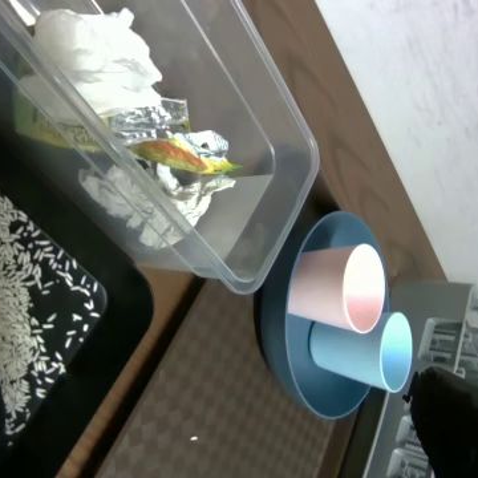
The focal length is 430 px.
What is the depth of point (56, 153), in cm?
24.1
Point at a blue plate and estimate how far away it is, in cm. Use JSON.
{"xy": [331, 393], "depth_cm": 44.4}
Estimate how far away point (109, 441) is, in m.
0.298
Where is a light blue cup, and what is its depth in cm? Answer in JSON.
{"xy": [369, 357], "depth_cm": 39.7}
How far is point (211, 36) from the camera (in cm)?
27.3
